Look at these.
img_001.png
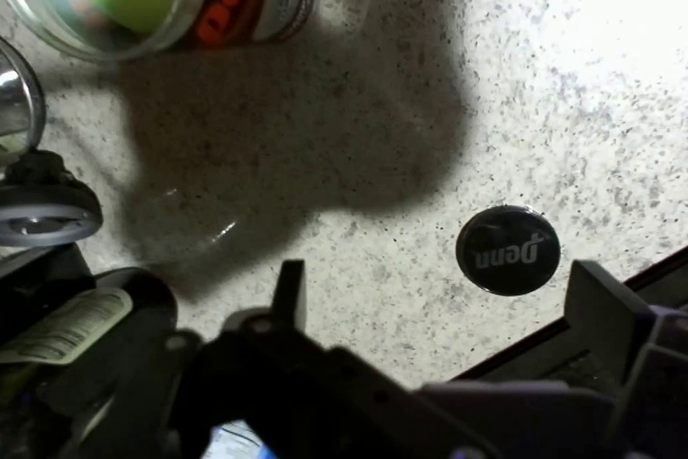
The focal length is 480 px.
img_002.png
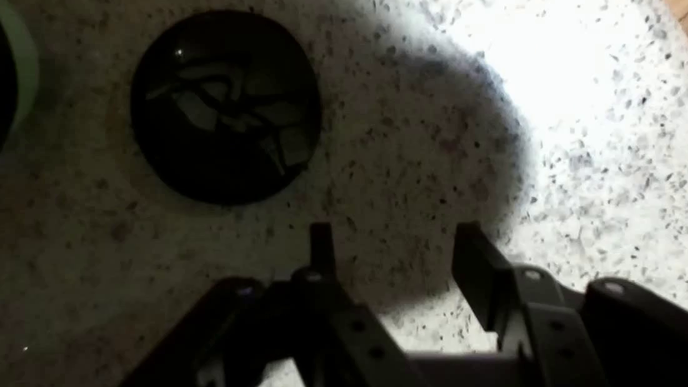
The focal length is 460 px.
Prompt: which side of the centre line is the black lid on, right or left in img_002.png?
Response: Left

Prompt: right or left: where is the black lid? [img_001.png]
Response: Right

